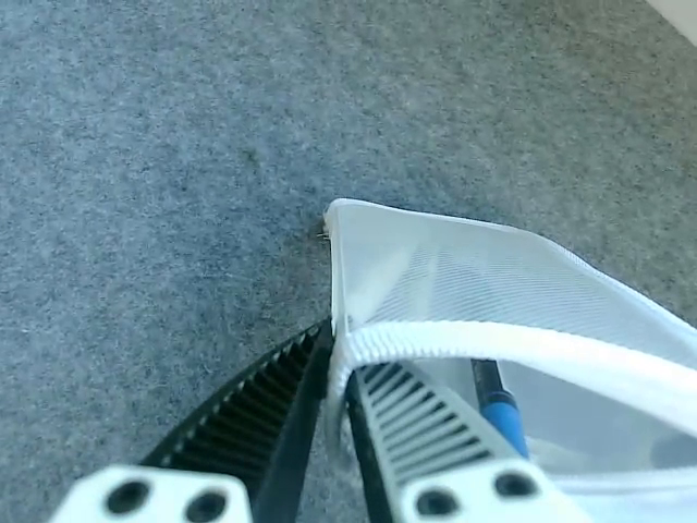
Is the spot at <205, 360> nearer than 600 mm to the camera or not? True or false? true
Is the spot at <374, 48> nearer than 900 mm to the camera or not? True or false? true
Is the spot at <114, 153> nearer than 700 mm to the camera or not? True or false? true
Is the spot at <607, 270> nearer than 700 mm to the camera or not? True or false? true
